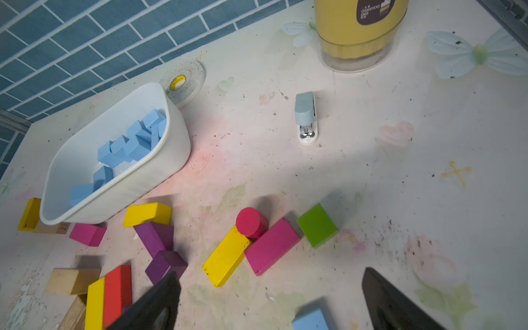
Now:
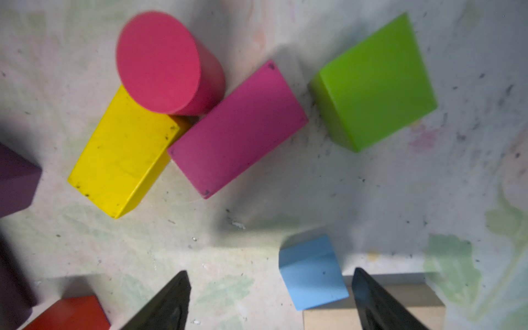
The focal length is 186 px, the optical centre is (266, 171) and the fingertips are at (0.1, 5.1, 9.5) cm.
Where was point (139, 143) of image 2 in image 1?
[234, 248]
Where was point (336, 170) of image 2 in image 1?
[319, 263]
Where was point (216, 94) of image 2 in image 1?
[264, 229]
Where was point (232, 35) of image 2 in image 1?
[271, 209]
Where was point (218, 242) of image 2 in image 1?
[260, 311]
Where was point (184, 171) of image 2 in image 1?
[249, 261]
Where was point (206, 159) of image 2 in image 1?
[258, 255]
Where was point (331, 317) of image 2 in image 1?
out of view
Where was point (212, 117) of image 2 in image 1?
[261, 238]
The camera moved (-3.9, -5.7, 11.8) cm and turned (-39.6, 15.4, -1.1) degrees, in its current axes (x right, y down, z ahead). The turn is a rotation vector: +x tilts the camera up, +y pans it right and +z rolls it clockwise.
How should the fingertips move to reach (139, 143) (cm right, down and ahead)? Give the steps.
Match in image 1: (234, 248)
Lens distortion: small, but non-square pixels can throw off triangulation
Depth by eye ≈ 8.5 cm
Right of the camera = (x - centre x) × depth / focal length = (139 - 266) × 8.5 / 186 = -5.8 cm
Down from the camera = (y - centre y) × depth / focal length = (143 - 171) × 8.5 / 186 = -1.3 cm
From the fingertips = (right, down, depth) - fingertips = (-5.8, -1.3, 8.5) - (0.1, 5.1, 9.5) = (-5.9, -6.4, -1.0) cm
Is that point where the fingertips would close? no
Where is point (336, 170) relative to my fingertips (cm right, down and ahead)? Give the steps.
Match in image 1: (319, 263)
Lens distortion: small
Corrected for the turn = (319, 263) rotated by (39.6, -15.4, 1.1) degrees = (263, 126)
Parallax in x = 263 - 336 = -73 px
Pixels from centre = 263 - 266 = -3 px
Depth = (focal length × move right - pixels from centre × move ahead) / parallax = (186 × (-3.9) - (-3) × 11.8) / (-73) = (-725.4 - (-35.4)) / (-73) = -690 / (-73) = 9.5 cm
Right of the camera = (x - centre x) × depth / focal length = (336 - 266) × 9.5 / 186 = 3.6 cm
Down from the camera = (y - centre y) × depth / focal length = (170 - 171) × 9.5 / 186 = -0.1 cm
From the fingertips = (right, down, depth) - fingertips = (3.6, -0.1, 9.5) - (0.1, 5.1, 9.5) = (3.5, -5.2, 0.0) cm
Is that point where the fingertips would close? no
